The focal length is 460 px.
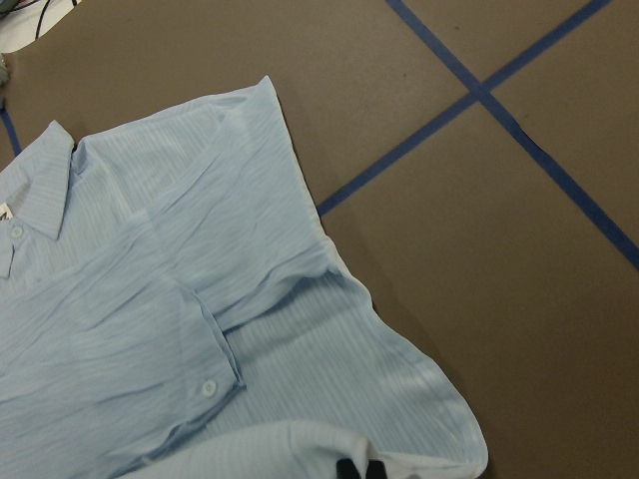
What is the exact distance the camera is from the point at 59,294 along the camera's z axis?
1.436ft

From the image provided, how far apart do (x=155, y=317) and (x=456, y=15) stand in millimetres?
357

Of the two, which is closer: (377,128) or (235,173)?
(377,128)

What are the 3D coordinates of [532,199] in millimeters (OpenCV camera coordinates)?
(148, -27, 323)

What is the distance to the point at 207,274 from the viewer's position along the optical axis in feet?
1.276

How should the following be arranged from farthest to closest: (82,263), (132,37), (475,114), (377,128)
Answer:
(132,37) → (82,263) → (377,128) → (475,114)

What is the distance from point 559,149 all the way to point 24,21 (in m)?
0.825

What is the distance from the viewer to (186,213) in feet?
1.359

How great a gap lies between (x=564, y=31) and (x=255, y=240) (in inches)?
11.35

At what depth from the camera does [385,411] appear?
31.6 cm

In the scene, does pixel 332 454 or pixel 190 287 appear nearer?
pixel 332 454

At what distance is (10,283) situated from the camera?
464 millimetres

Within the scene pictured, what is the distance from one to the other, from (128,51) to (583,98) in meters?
0.440

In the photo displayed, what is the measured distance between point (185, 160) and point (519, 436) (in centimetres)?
35.0

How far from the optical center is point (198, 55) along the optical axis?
0.462 metres

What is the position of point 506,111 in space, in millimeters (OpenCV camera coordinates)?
(139, -95, 344)

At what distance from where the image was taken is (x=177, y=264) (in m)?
0.402

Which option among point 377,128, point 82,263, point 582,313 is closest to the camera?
point 582,313

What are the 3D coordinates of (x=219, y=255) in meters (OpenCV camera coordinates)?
(-0.086, 0.015, 0.390)

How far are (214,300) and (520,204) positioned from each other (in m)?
0.247

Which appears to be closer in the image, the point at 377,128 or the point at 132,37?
the point at 377,128

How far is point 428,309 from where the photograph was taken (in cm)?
32.7

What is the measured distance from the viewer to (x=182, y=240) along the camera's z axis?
0.407m
